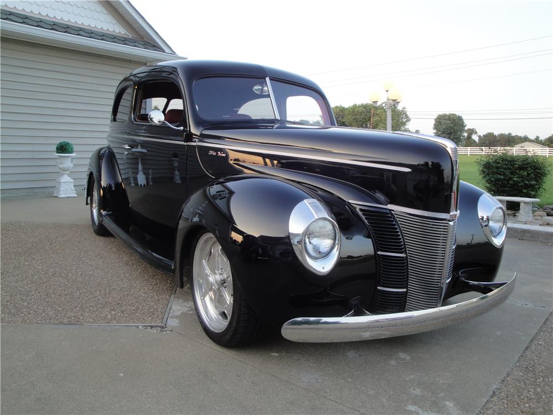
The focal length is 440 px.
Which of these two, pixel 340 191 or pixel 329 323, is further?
pixel 340 191

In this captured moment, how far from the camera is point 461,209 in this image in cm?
290

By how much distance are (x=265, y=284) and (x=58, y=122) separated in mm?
7880

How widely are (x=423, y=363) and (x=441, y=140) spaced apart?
4.21 ft

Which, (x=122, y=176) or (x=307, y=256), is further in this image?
(x=122, y=176)

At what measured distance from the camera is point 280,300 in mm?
2193

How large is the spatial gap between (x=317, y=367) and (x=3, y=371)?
5.50 feet

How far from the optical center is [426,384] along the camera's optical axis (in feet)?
7.56

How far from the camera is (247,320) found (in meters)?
2.40

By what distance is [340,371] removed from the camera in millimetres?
2432

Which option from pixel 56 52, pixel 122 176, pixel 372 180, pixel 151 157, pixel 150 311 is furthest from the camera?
pixel 56 52

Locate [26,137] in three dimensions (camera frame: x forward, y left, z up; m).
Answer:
(8.09, 4.61, 1.29)

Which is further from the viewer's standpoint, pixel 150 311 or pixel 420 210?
pixel 150 311

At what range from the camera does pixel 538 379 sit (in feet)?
7.80

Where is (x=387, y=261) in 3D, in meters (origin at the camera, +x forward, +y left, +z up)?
(2.38, -0.60, -0.29)

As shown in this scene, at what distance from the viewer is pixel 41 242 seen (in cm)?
479

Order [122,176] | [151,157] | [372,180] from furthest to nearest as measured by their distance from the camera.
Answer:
1. [122,176]
2. [151,157]
3. [372,180]

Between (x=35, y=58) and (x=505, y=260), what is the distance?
8.32 meters

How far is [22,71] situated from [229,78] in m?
6.21

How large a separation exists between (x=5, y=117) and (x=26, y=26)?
1.65m

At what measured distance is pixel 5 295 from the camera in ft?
10.8

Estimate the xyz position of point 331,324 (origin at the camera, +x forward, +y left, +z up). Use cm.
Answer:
(206, -26, -55)

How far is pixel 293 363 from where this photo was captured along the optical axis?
2.49m
